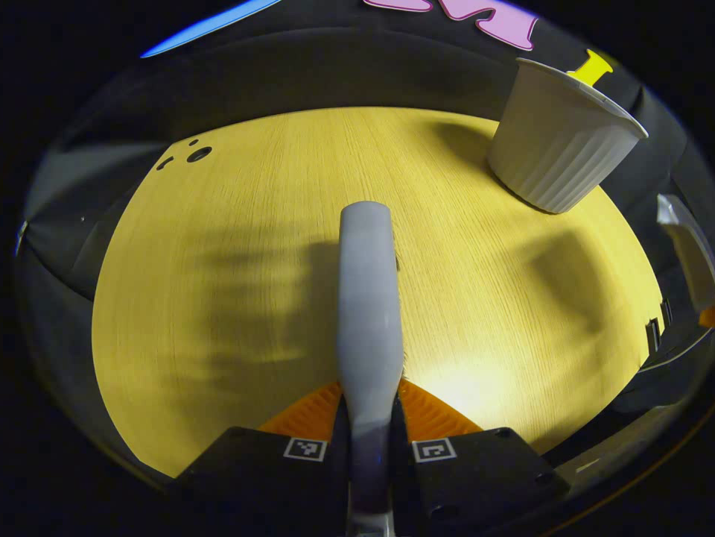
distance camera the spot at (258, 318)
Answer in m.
~0.216 m

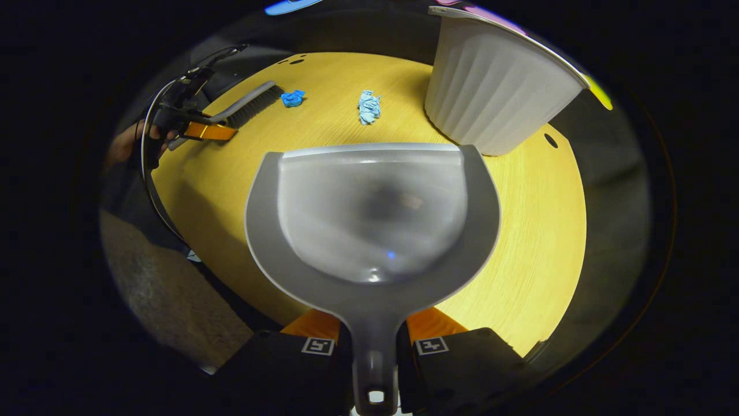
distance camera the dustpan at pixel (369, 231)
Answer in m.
~0.157 m

